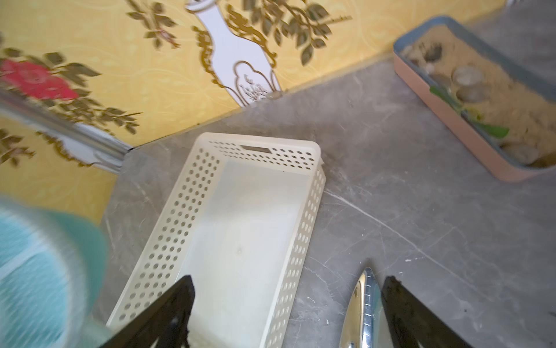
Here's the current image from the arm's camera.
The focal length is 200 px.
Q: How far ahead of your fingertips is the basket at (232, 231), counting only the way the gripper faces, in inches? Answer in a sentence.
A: Along where the gripper points, the separation between its tips and the basket at (232, 231) is 8.7 in.
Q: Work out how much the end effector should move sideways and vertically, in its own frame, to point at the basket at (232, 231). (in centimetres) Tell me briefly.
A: Move 9.8 cm to the left and 16.4 cm down.
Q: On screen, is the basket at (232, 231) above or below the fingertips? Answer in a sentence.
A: The basket at (232, 231) appears above the fingertips in the picture.
